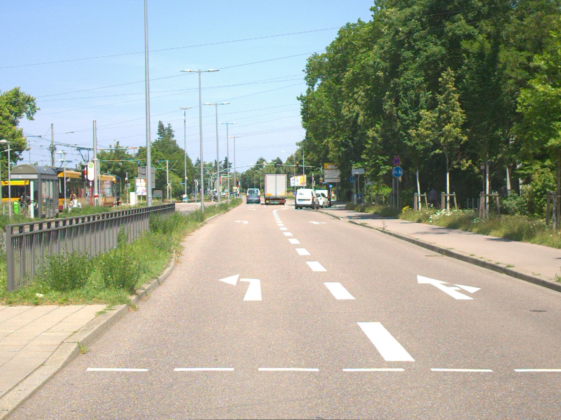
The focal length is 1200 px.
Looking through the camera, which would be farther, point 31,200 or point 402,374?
point 31,200

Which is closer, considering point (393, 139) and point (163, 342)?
point (163, 342)

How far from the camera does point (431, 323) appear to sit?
44.5 feet

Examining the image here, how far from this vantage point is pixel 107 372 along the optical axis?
994cm

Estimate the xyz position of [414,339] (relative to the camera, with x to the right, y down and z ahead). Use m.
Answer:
(1.34, 1.29, 12.05)

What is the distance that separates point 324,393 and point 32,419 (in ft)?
7.17

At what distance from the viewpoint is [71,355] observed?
10.4 meters

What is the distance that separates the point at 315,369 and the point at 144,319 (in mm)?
4126

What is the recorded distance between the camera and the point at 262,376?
9709mm

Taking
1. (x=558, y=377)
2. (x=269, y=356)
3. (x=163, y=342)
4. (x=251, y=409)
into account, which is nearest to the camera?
(x=251, y=409)

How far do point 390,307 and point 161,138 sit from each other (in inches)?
1073

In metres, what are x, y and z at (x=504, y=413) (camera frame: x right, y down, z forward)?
(1.51, 1.37, 8.14)

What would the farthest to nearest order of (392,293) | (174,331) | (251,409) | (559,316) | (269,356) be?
(392,293)
(559,316)
(174,331)
(269,356)
(251,409)

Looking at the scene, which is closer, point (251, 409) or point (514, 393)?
point (251, 409)

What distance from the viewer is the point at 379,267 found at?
23534 mm

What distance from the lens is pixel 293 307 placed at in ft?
50.4

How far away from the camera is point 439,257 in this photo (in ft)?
90.3

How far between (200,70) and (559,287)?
2136 inches

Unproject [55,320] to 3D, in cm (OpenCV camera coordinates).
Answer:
(-241, 117, 1285)

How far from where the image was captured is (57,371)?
974 cm

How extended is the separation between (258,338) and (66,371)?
9.14 ft

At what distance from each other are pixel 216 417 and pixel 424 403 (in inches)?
62.7

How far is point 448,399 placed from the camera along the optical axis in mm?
8701
